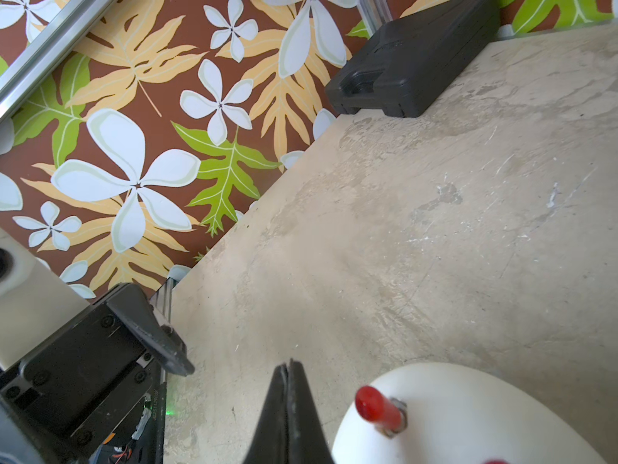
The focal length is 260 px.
If you stretched a string from the surface at 2,21 straight to the surface at 129,137, how long would it be?
Answer: 0.205 meters.
If you stretched a string from the surface at 201,40 straight to the surface at 588,270, how long would it be?
Answer: 0.593 meters.
If you stretched a string from the surface at 384,128 straight to the surface at 386,324, how long would it be?
Answer: 0.315 meters.
Would you say the surface at 201,40 lies more than 0.3 meters from where the camera is?
Answer: Yes.
Is the surface at 588,270 farther from the camera than the surface at 2,21, or is it the other way around?
Answer: The surface at 2,21.
